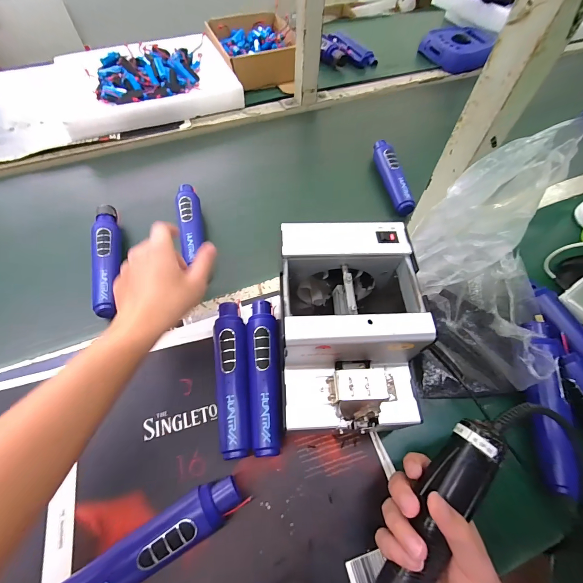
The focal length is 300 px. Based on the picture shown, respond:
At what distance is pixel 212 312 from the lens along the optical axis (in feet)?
1.344

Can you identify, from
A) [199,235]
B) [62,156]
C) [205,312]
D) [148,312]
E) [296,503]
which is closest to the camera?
[148,312]

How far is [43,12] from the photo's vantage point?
57.56 inches

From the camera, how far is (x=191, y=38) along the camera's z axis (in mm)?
732

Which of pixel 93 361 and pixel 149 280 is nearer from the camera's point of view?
pixel 93 361

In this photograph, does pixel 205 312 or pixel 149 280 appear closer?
pixel 149 280

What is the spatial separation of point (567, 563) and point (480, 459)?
113.2 cm

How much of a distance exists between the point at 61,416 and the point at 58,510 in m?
0.152

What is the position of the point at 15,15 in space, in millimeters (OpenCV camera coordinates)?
(-1321, -1321, 1424)

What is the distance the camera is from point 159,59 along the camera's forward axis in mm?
639

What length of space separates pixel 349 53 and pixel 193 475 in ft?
3.140

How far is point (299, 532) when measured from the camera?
0.287 m

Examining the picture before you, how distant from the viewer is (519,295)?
15.61 inches

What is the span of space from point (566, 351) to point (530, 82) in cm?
28.7

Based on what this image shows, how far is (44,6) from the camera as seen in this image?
1.452 meters

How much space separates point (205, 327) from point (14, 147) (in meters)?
0.566

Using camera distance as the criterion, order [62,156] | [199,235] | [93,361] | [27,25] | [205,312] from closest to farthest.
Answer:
[93,361], [205,312], [199,235], [62,156], [27,25]

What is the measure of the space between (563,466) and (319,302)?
11.37 inches

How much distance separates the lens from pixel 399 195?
1.658 ft

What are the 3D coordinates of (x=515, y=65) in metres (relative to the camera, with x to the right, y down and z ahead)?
(0.197, -0.199, 0.262)

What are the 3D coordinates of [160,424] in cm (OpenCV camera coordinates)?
(-14.7, 14.9, 33.3)

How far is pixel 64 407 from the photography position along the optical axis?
8.64 inches

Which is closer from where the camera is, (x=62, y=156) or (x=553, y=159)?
(x=553, y=159)
